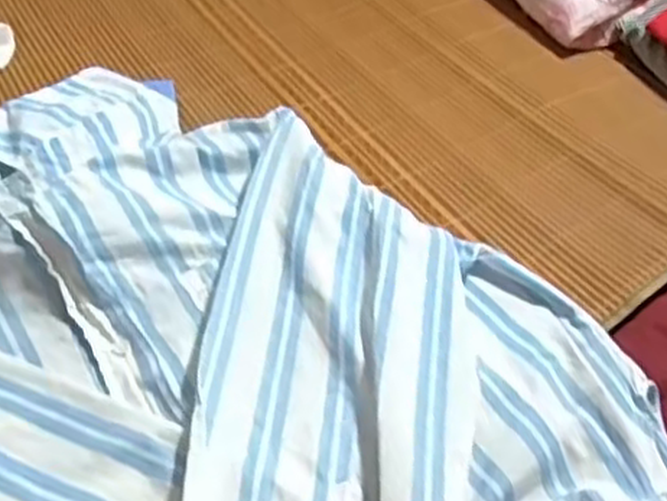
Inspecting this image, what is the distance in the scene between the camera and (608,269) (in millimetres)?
609

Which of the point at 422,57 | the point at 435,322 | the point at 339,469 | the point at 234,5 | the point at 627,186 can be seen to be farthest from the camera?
the point at 234,5

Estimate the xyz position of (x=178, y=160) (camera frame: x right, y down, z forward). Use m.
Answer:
(-0.123, -0.073, 0.673)

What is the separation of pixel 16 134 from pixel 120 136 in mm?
75

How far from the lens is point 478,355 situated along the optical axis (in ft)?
1.824

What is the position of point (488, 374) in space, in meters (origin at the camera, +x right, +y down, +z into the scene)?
(0.104, 0.082, 0.546)

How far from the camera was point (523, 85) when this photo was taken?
798 mm

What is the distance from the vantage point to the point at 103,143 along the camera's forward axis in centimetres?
66.1

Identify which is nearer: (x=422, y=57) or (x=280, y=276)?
(x=280, y=276)

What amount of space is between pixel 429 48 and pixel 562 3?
14.8 cm

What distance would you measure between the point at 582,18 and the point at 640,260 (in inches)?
12.70

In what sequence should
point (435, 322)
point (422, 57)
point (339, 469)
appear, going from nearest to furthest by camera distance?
point (339, 469), point (435, 322), point (422, 57)

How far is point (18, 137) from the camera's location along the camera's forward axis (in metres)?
0.651

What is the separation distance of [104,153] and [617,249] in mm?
405

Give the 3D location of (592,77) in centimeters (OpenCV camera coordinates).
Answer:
(26.0, -17.4, 78.8)

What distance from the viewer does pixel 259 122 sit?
0.711 metres

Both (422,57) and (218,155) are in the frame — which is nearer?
(218,155)

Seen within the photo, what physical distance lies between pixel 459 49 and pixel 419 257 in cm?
31.6

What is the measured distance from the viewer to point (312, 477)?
0.498m

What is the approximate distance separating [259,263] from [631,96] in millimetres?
416

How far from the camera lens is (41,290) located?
59.9 cm

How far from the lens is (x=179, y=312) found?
23.51 inches

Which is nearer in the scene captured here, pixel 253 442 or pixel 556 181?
pixel 253 442
